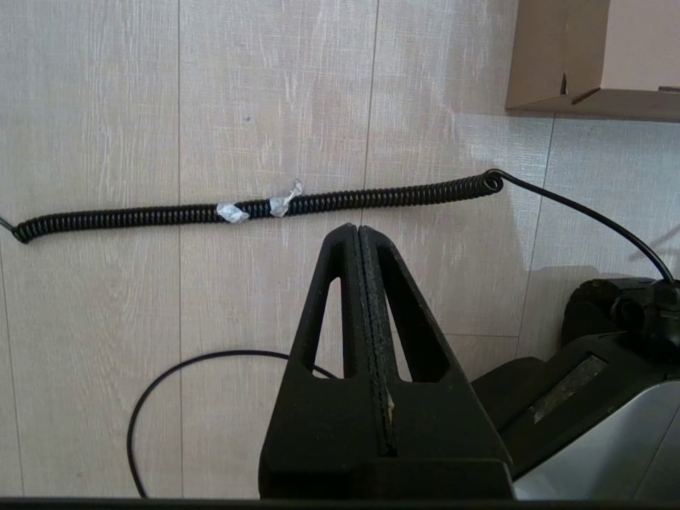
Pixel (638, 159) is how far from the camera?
Along the camera's viewing axis, pixel (638, 159) is 0.530 metres out.
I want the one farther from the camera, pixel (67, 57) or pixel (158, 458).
Of pixel (67, 57) and pixel (158, 458), the more distant from the viewpoint is pixel (158, 458).
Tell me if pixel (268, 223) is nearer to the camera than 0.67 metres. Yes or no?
Yes
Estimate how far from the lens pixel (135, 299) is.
The z-distance from the camera to pixel (135, 299) is 0.534 metres.
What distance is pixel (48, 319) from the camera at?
Along the camera's viewing axis, pixel (48, 319) is 0.534 metres out.
